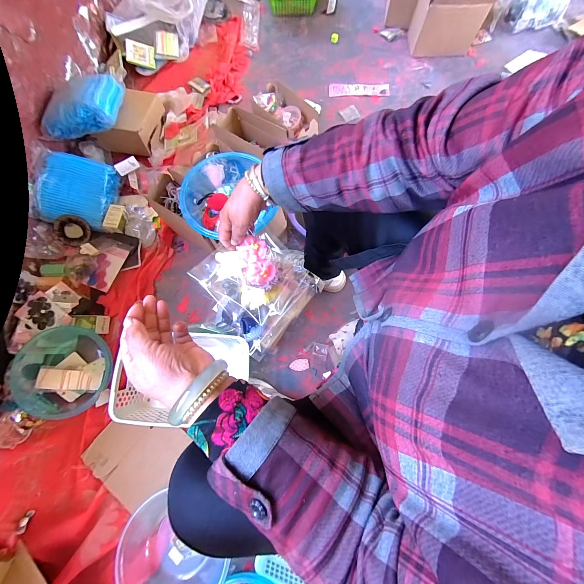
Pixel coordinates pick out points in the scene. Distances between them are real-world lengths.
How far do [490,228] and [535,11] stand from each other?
1.717 meters

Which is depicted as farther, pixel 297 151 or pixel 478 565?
pixel 297 151

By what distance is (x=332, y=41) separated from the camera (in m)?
1.162

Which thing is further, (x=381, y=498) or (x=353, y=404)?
(x=353, y=404)

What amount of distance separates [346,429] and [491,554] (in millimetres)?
206

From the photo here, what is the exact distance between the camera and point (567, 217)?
0.481ft

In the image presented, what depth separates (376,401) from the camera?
235 mm

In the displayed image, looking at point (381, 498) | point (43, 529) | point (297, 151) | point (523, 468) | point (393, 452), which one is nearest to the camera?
point (523, 468)

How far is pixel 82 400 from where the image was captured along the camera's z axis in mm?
700

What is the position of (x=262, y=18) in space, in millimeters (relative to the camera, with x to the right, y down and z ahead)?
(-135, -1235, 1199)

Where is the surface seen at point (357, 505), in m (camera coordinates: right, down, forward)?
(0.058, 0.191, 0.237)

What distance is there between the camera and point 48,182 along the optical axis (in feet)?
2.633

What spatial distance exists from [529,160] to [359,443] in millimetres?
320

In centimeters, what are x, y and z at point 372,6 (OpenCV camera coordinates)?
(37.7, -133.8, 124.6)

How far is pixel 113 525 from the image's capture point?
632 millimetres

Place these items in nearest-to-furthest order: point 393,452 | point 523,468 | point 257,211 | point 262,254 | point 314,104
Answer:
point 523,468 < point 393,452 < point 257,211 < point 262,254 < point 314,104

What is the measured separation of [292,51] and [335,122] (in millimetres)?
439

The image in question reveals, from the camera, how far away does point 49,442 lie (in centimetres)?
69.8

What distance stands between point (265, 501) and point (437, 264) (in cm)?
25.5

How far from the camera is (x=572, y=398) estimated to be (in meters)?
0.115

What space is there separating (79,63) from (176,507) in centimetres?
144.9

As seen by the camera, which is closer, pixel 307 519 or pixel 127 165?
pixel 307 519

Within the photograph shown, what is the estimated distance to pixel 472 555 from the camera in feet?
0.477
